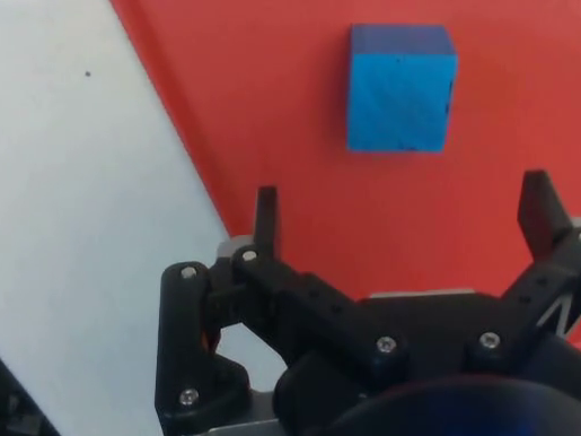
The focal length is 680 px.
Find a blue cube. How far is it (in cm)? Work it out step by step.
Pixel: (402, 86)
Edge pixels: (402, 25), (402, 151)
Span in the image = 151 − 25 = 126 px
Actual span ≈ 6.6 cm
Depth = focal length × actual span ÷ span in the image = 680 × 6.6 ÷ 126 = 35.6 cm
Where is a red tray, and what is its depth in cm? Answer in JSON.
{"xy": [571, 125], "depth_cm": 39.1}
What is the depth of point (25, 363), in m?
0.513
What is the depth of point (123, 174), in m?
0.418
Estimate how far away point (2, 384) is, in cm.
139.2
